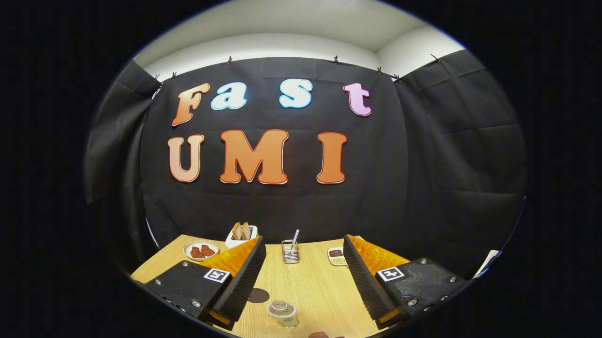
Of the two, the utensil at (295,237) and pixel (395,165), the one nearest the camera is the utensil at (295,237).
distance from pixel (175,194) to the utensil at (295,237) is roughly 80 centimetres
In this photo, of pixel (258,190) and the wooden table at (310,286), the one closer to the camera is the wooden table at (310,286).
